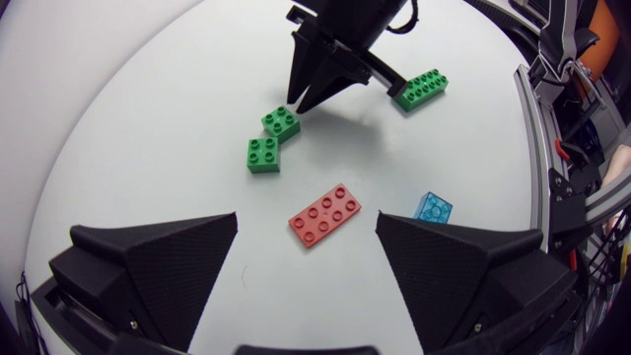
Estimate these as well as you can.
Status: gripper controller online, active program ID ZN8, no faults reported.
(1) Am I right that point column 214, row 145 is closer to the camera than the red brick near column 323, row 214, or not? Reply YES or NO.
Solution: NO
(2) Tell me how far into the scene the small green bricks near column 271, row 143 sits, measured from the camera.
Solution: Approx. 22.4 cm
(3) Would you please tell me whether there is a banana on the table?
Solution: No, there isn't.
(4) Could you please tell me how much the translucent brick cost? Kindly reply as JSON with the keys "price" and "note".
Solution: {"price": null, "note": "I'm sorry, the price can't be told from the photo."}
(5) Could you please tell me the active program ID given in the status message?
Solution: ZN8
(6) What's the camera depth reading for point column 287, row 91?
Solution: Approx. 28.6 cm
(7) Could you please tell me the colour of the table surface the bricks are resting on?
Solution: White
